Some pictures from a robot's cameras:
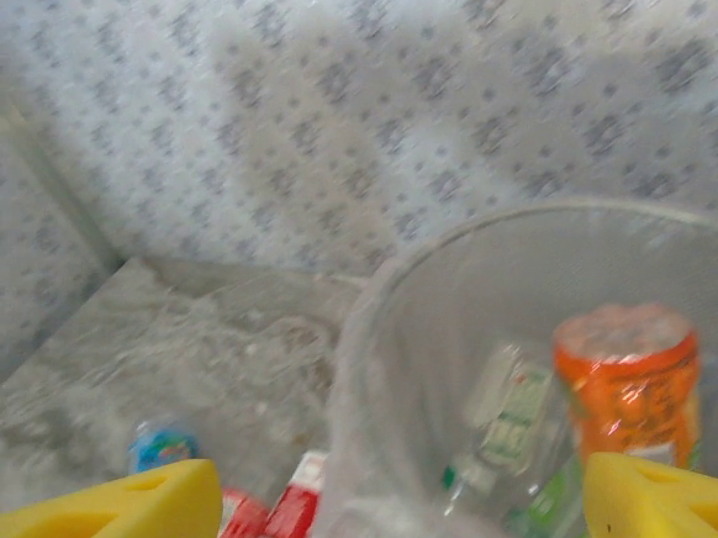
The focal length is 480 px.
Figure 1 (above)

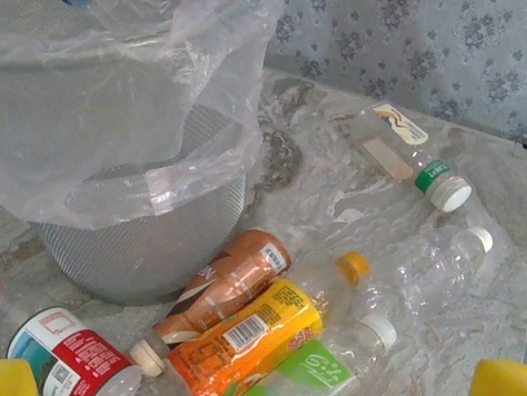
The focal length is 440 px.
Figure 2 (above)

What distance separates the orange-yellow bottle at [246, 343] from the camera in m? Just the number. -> 0.343
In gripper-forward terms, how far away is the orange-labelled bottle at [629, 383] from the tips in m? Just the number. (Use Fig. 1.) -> 0.098
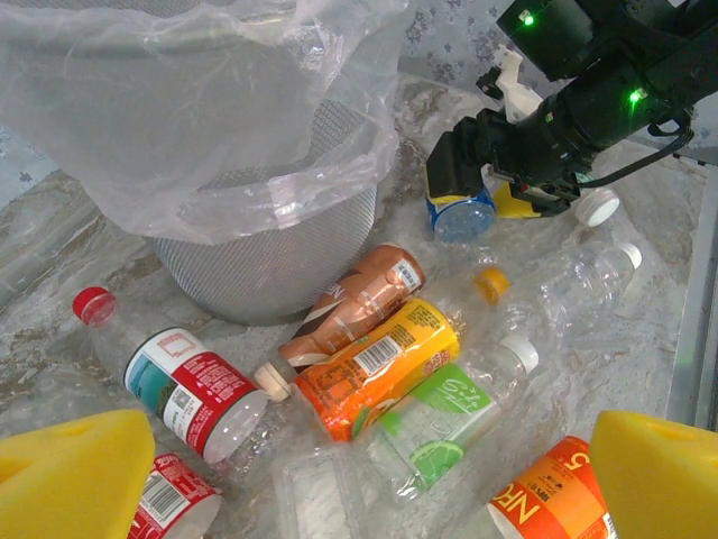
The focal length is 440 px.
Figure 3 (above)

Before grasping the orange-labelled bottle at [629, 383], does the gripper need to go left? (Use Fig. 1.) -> no
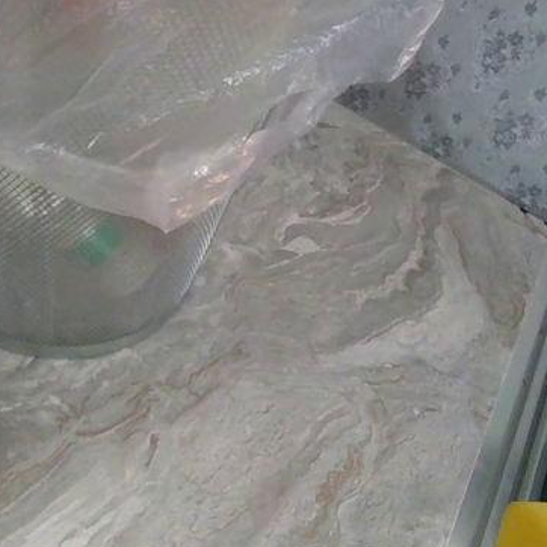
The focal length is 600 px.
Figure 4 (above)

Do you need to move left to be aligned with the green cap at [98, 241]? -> yes
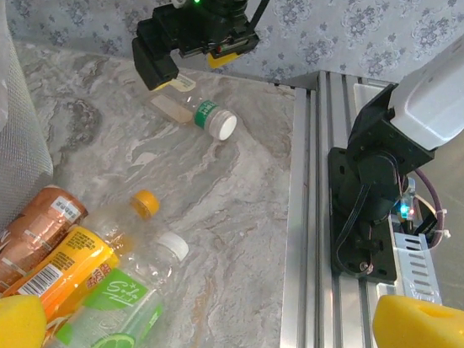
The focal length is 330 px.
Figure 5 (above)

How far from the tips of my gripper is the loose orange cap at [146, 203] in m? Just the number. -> 0.272
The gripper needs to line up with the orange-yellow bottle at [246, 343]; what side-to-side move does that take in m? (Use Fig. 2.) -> 0.003 to the left
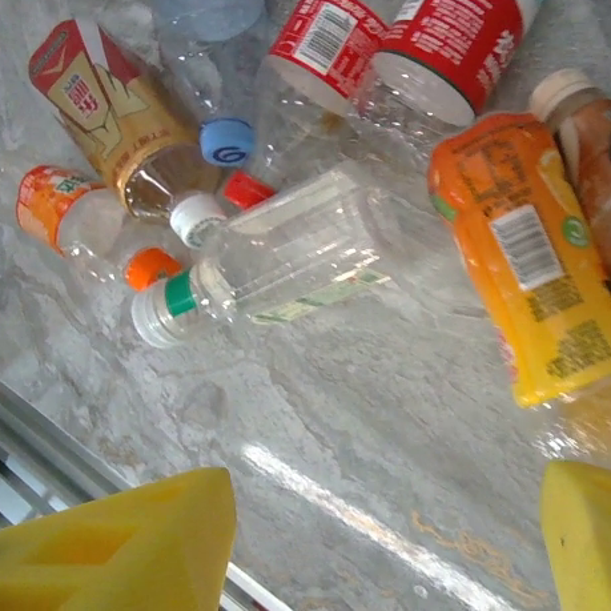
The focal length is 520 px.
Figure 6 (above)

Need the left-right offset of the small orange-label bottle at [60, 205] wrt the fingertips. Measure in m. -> 0.205 to the left
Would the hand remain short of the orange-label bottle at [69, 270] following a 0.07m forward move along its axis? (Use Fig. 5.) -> yes
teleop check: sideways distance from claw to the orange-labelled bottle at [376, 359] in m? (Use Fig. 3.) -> 0.005 to the right
